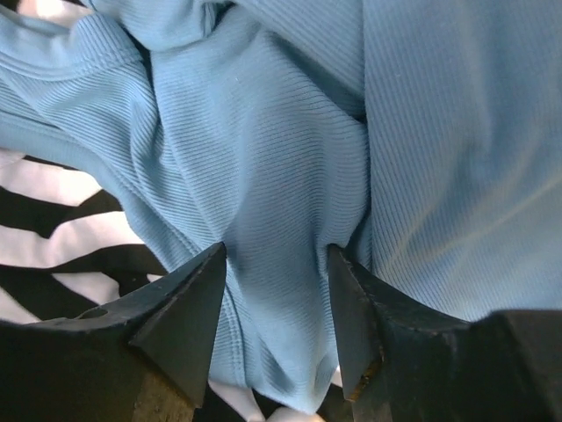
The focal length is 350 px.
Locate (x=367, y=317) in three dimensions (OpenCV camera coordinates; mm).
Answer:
(17, 24, 75)

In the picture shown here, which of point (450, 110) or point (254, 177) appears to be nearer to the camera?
point (450, 110)

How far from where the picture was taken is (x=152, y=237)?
15.9cm

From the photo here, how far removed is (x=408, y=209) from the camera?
11.4 centimetres

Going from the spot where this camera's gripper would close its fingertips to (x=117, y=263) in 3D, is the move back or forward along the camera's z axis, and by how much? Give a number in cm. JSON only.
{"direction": "forward", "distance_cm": 2.0}

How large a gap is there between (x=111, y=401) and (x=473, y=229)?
12.0 centimetres

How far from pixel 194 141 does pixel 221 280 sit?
0.183 feet

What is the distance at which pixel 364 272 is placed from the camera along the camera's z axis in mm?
108

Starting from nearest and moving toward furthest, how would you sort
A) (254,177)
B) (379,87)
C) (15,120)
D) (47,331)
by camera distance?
(47,331) < (379,87) < (254,177) < (15,120)

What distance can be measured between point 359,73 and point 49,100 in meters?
0.125

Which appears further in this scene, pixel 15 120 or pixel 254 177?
pixel 15 120

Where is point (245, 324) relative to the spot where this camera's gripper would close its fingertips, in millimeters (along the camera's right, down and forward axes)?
(-13, 32, 2)

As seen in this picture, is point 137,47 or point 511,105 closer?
point 511,105

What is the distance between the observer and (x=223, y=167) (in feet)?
0.433

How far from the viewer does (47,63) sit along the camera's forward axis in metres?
0.138

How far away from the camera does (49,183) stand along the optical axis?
0.164 metres

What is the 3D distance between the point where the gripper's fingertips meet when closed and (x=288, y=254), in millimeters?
19

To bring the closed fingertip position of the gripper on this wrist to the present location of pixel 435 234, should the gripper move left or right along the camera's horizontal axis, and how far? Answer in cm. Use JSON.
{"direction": "right", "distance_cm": 5.8}

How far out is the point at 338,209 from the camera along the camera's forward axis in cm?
12.2

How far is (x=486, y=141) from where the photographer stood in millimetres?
115

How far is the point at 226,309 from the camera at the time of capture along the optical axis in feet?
0.493

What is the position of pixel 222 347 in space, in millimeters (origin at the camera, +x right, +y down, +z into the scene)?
(-29, 61, 152)

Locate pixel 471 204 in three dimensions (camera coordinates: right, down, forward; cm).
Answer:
(6.4, -0.2, 11.9)

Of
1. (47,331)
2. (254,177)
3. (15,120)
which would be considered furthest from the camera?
(15,120)

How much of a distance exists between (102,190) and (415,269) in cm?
14.6

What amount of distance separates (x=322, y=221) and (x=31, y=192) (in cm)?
13.9

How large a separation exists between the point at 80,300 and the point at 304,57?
143 mm
